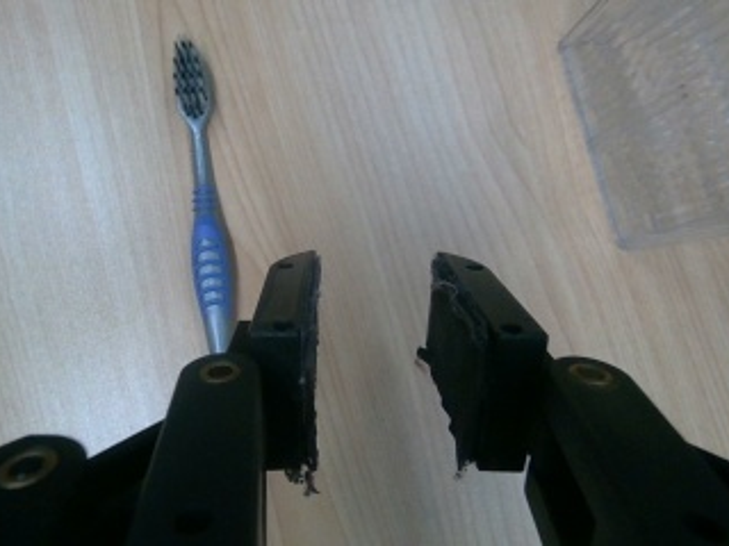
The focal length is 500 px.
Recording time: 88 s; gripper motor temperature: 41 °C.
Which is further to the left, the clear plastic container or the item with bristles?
The item with bristles is further to the left.
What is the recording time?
The recording time is 88 s.
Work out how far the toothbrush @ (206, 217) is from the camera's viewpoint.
roughly 6.9 in
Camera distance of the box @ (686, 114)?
roughly 6.9 in
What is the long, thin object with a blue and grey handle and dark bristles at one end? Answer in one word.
Toothbrush
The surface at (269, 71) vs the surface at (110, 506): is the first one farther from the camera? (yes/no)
yes
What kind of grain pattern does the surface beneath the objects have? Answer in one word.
Wood
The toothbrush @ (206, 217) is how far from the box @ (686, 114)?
roughly 6.6 in
